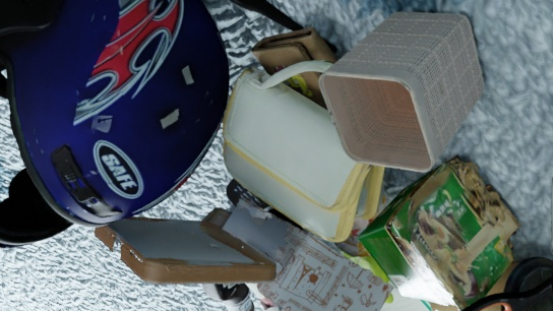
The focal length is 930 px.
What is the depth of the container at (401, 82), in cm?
76.7
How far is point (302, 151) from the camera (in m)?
0.832
